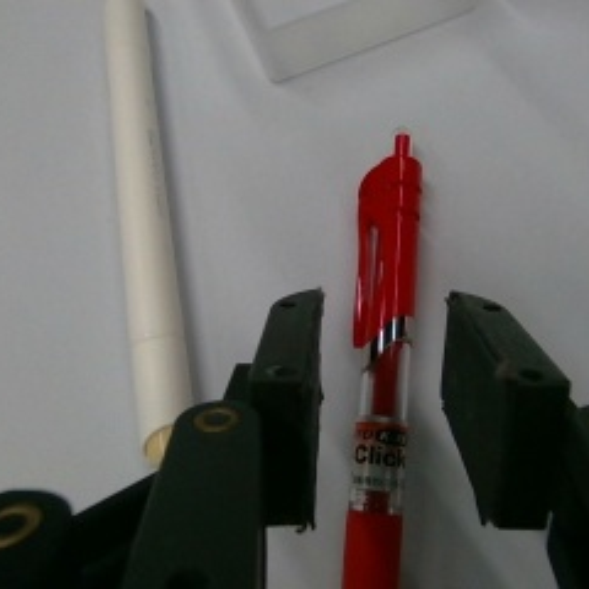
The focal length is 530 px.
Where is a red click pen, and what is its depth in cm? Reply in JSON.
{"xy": [388, 222], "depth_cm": 13.0}
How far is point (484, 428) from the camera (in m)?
0.075
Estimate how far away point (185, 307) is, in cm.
13.7
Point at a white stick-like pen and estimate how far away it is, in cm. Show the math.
Position in the image: (146, 207)
Edges: (121, 234), (170, 228)
Size in the image = √((170 - 121)² + (234 - 228)²) = 49 px
Real size ≈ 1.2 cm
Depth = focal length · real size / size in the image = 530 · 1.2 / 49 = 13.0 cm
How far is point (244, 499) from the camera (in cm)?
5.6
